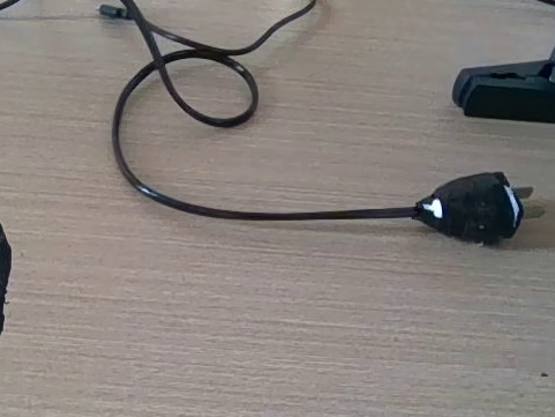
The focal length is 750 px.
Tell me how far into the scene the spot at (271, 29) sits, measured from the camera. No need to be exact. about 0.43 metres
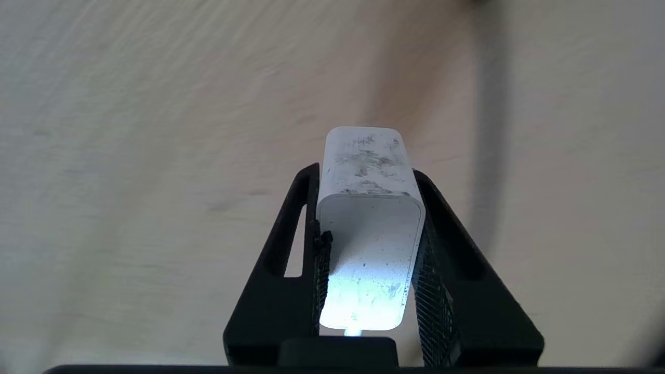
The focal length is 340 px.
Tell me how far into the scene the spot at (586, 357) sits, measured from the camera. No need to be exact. about 0.18 metres
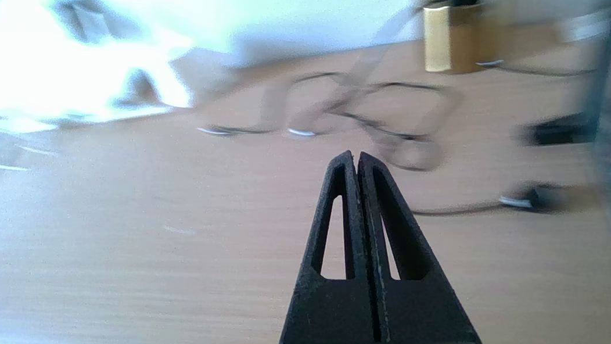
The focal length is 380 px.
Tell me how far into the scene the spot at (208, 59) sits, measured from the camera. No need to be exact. about 0.67 metres
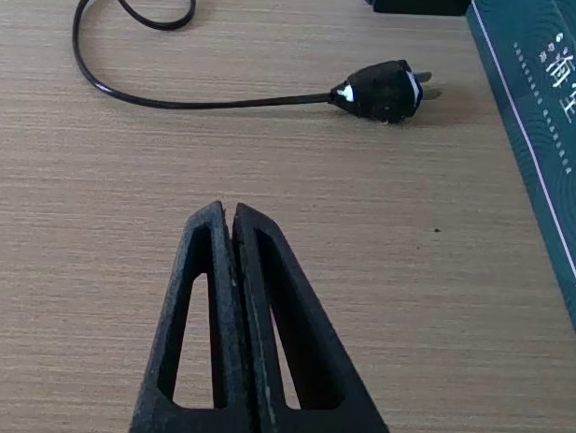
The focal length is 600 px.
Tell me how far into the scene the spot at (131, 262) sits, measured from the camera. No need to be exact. about 0.26 metres
